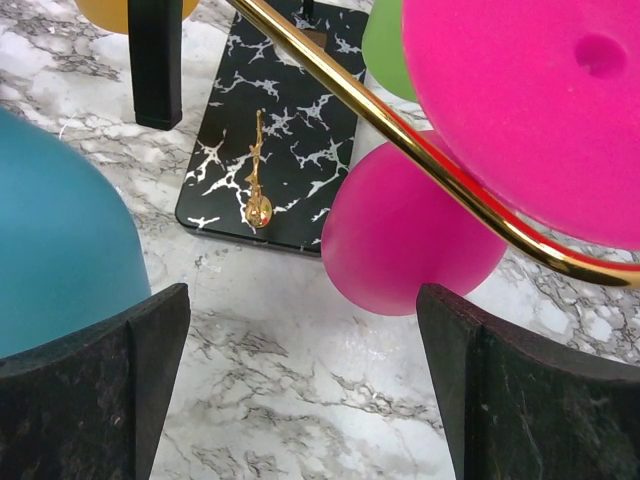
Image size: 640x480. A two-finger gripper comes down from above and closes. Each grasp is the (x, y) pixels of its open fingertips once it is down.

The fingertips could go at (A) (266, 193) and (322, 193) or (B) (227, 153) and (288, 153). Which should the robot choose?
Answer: B

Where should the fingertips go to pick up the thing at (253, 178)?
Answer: [[240, 157], [276, 159]]

